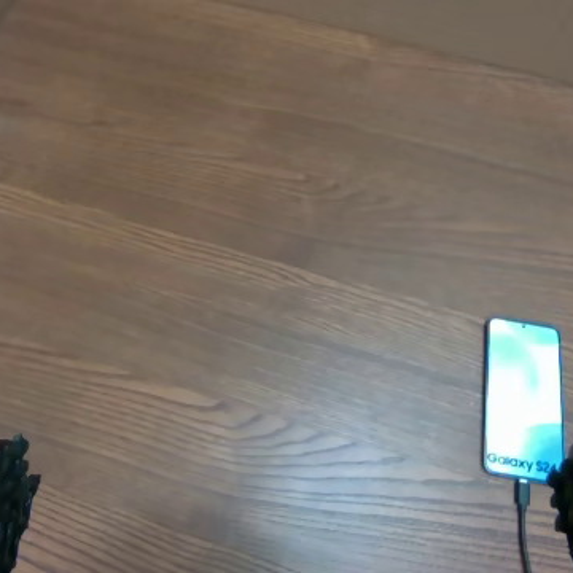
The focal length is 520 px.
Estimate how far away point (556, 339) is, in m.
0.54
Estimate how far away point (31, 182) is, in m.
0.60
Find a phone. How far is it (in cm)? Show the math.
Location: (524, 427)
Opposite edges: (522, 477), (526, 322)
Size in the image = sqrt((526 - 522)**2 + (477 - 322)**2) = 155 px
Physical size ~ 15.7 cm
Distance = focal length * physical size / size in the image = 520 * 15.7 / 155 = 52.7 cm
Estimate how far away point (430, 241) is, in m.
0.59
